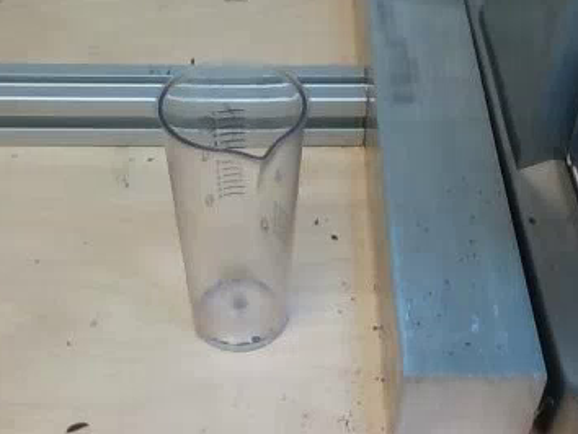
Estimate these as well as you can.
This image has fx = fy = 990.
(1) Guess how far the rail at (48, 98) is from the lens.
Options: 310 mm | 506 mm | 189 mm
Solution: 506 mm
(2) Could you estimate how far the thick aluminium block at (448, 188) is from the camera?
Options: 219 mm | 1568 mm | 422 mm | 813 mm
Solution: 422 mm
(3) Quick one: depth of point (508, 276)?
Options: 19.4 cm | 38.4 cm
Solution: 38.4 cm
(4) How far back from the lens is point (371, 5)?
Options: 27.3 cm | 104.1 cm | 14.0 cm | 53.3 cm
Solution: 53.3 cm
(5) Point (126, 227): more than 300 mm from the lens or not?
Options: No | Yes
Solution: Yes
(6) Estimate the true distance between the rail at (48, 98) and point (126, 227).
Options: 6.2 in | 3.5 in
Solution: 3.5 in
